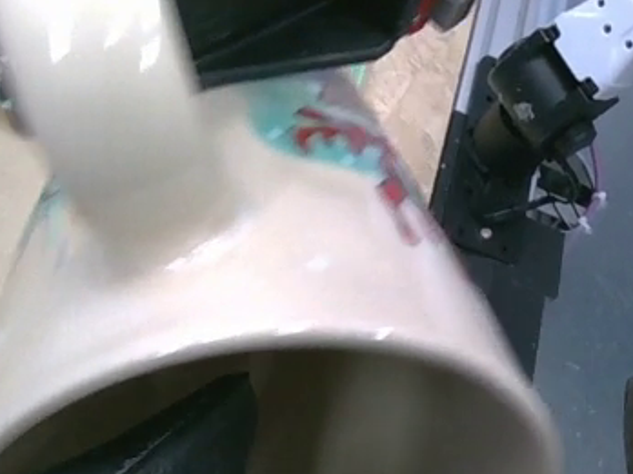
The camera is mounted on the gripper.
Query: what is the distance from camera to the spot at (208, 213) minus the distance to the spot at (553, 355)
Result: -49.7 cm.
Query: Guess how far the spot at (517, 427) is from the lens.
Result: 11.9 cm.
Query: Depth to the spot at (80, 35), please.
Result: 9.0 cm.
